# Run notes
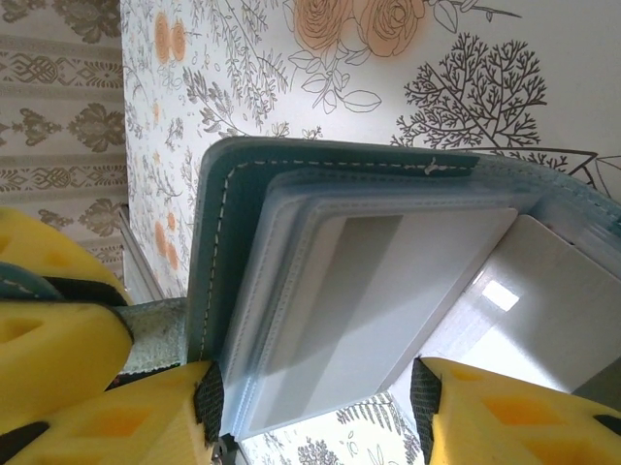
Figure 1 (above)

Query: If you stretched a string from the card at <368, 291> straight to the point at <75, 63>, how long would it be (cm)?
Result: approx. 52.8 cm
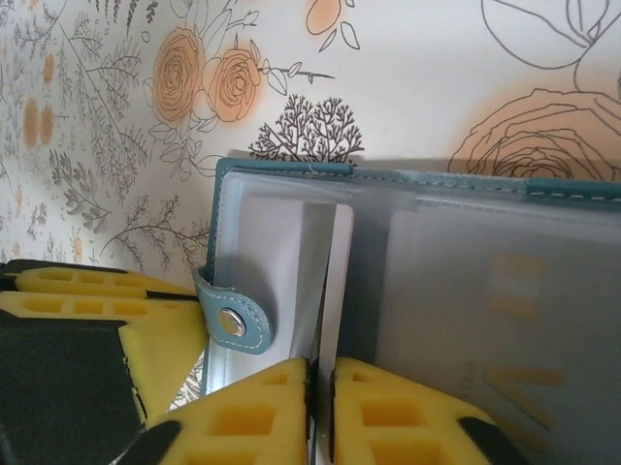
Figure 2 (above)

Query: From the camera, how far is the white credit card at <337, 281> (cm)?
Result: approx. 8.3 cm
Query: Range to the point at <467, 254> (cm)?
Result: approx. 7.8 cm
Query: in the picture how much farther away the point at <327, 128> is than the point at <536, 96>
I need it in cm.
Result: approx. 3.4 cm
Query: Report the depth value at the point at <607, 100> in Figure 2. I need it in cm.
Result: approx. 6.9 cm
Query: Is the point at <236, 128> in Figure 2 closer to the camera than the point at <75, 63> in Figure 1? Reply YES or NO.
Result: YES
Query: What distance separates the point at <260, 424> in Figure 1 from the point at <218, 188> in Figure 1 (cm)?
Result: approx. 8.0 cm
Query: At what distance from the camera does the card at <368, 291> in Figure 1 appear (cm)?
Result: approx. 8.9 cm
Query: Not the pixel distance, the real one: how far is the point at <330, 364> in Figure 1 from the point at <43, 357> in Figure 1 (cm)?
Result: approx. 6.7 cm
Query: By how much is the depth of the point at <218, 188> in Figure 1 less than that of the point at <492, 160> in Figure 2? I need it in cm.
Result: 2.0 cm
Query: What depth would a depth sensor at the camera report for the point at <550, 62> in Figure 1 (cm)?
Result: approx. 9.4 cm
